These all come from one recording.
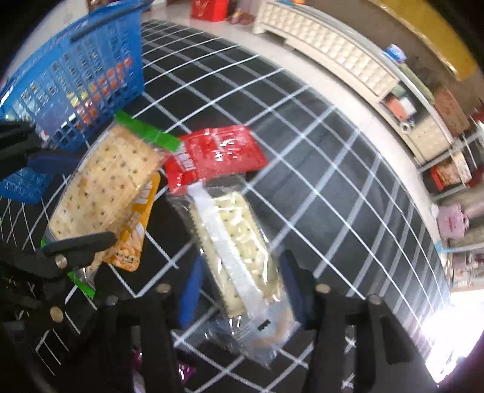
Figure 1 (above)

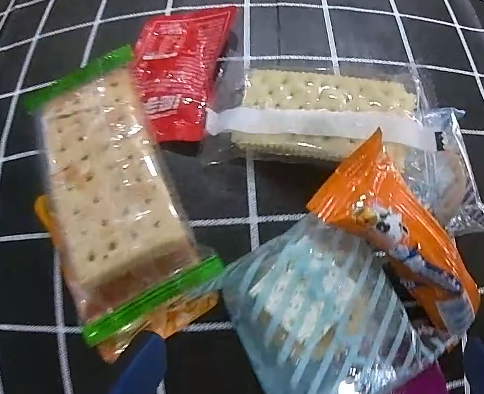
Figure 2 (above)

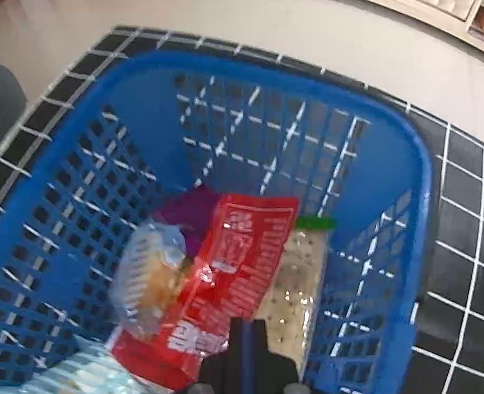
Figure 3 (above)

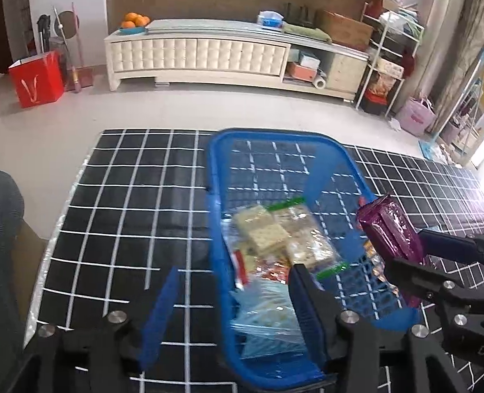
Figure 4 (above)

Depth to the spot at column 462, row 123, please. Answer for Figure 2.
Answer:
In camera coordinates, the spot at column 462, row 123 has a depth of 6.5 in.
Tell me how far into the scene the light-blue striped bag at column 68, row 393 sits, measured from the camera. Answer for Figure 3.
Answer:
The light-blue striped bag at column 68, row 393 sits 4.6 in from the camera.
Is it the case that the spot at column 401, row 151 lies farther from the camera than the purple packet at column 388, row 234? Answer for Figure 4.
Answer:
Yes.
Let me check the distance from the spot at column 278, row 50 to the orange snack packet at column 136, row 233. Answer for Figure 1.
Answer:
The estimated distance from the orange snack packet at column 136, row 233 to the spot at column 278, row 50 is 56.4 in.
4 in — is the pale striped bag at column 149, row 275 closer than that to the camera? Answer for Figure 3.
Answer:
No.
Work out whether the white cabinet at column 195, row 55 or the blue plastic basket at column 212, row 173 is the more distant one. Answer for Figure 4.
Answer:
Between the white cabinet at column 195, row 55 and the blue plastic basket at column 212, row 173, the greater distance from the camera belongs to the white cabinet.
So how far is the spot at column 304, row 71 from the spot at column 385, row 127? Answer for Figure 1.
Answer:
Measured in 3D, the distance from the spot at column 304, row 71 to the spot at column 385, row 127 is 26.3 in.
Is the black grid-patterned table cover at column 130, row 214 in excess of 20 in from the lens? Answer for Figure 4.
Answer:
No.
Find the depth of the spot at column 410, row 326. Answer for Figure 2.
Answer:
From where the picture was taken, the spot at column 410, row 326 is about 4.2 in away.
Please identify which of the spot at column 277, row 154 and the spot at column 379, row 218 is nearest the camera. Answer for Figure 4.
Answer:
Comparing the spot at column 277, row 154 with the spot at column 379, row 218, the nearer to the camera is the spot at column 379, row 218.
